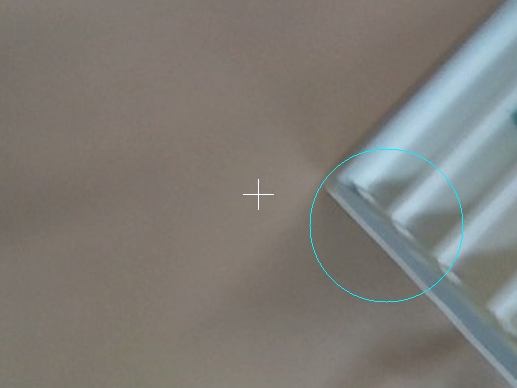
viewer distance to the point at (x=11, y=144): 51.3 centimetres
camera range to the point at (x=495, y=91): 56.3 centimetres
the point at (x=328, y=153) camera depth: 59.0 centimetres
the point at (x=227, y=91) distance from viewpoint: 54.1 centimetres
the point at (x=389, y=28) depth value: 55.7 centimetres
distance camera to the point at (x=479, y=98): 56.8 centimetres
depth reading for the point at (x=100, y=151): 53.3 centimetres
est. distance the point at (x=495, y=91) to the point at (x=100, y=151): 31.3 centimetres
